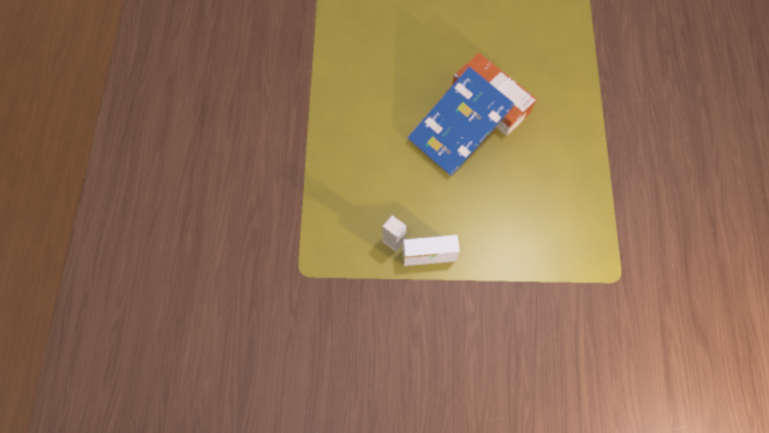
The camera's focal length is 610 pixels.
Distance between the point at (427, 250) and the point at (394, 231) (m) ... 0.05 meters
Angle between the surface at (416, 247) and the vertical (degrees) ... 90 deg
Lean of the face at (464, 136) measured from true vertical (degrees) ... 69 deg
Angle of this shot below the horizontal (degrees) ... 70 deg
